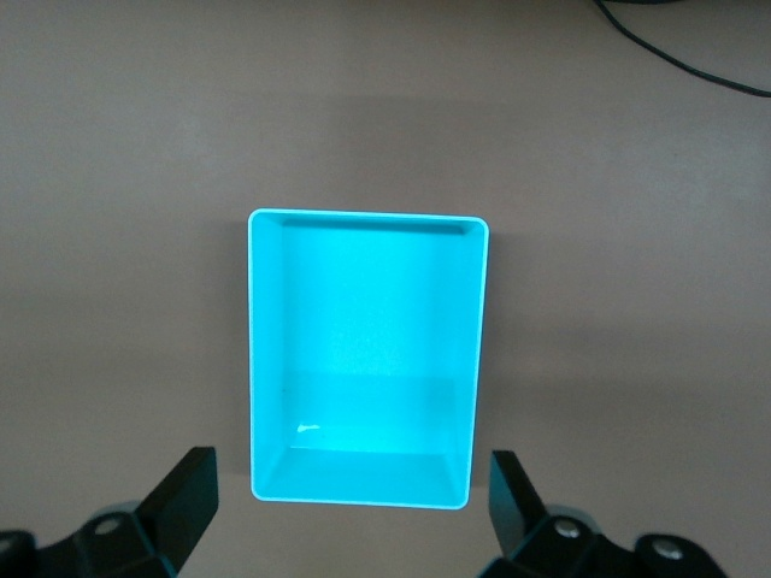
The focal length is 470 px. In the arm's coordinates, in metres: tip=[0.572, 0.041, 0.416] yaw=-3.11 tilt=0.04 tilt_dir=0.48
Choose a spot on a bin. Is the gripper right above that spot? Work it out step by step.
Bin: pixel (253, 361)
Spot straight below the gripper: (387, 296)
Offset right in the picture ~ -0.134 m
Offset up in the picture ~ -0.050 m
Picture right, in the arm's axes = (cos(yaw), sin(yaw)) = (cos(-3.11), sin(-3.11)) = (-1.000, -0.032)
Picture up, in the arm's axes = (-sin(yaw), cos(yaw)) = (0.032, -1.000)
Move = offset right * picture right + offset up * picture up = -0.134 * (-1.000, -0.032) + (-0.050) * (0.032, -1.000) = (0.132, 0.054) m
Target = tip + move = (0.572, 0.041) + (0.132, 0.054) = (0.704, 0.095) m
Length of the move = sqrt(0.132**2 + 0.054**2) = 0.143 m
Lined up (within 0.02 m)? 0.143 >= 0.02, so no
